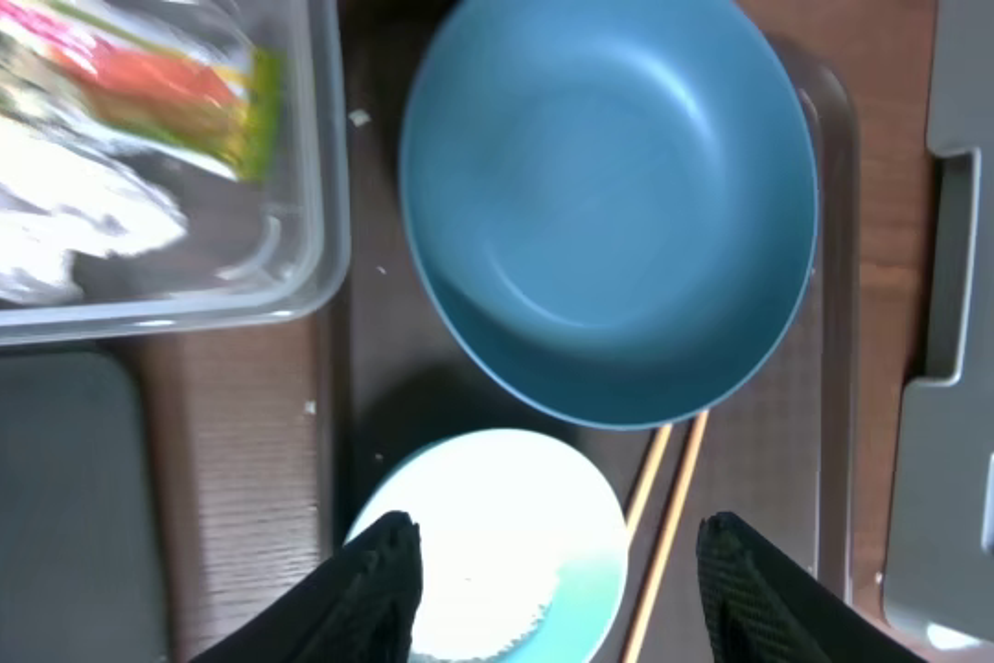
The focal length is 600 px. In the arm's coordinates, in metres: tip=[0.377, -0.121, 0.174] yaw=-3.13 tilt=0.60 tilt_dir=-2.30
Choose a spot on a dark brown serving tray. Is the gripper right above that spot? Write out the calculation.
Dark brown serving tray: at (415, 395)
Spot straight below the gripper: (377, 399)
Gap right in the picture: about 0.017 m
Gap up in the picture: about 0.002 m
Picture right, in the arm's axes = (cos(yaw), sin(yaw)) = (cos(-3.13), sin(-3.13)) = (-1.000, -0.012)
Picture up, in the arm's axes = (-sin(yaw), cos(yaw)) = (0.012, -1.000)
Move = gap right * picture right + gap up * picture up = 0.017 * (-1.000, -0.012) + 0.002 * (0.012, -1.000) = (-0.017, -0.002) m
New position = tip + move = (0.377, -0.121) + (-0.017, -0.002) = (0.360, -0.123) m
Length of the move = sqrt((-0.017)^2 + (-0.002)^2) = 0.017 m
Lined up (within 0.02 m)? 0.017 < 0.02, so yes
